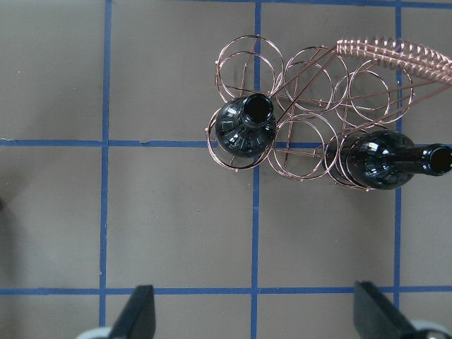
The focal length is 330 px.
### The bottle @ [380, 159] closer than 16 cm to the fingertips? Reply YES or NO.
NO

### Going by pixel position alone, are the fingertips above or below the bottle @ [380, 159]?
below

